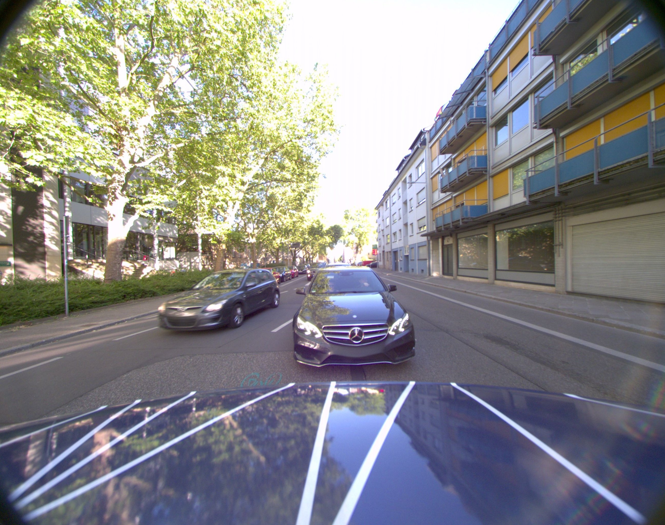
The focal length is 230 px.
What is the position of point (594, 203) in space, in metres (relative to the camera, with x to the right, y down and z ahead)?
(8.73, -2.07, 7.82)

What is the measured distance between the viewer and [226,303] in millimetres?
5612

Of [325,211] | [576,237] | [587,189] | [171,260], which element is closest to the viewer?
[587,189]

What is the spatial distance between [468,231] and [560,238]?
6414mm

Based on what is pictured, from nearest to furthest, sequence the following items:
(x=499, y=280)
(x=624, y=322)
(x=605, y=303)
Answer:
1. (x=624, y=322)
2. (x=605, y=303)
3. (x=499, y=280)

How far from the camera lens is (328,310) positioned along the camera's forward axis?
3.80 meters

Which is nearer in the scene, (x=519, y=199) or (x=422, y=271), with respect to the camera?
(x=519, y=199)

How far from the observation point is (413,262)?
26395 mm

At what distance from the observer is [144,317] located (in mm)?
8144

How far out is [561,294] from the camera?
900 centimetres

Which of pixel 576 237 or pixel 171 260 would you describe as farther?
pixel 171 260

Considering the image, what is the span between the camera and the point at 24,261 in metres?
12.5

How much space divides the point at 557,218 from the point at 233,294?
12.0 meters

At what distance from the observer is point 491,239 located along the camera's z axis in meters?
13.0

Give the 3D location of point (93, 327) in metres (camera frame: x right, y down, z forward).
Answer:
(-7.13, 1.86, 6.92)

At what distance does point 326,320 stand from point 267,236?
27.5 metres

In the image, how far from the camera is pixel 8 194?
11970 millimetres

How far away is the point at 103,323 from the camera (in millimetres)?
7307

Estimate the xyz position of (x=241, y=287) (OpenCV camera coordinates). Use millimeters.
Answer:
(-2818, 681, 7145)

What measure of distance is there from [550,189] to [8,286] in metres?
17.8

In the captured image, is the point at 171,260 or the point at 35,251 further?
the point at 171,260

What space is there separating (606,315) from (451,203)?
12.7m

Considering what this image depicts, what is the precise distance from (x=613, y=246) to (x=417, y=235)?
1765 centimetres
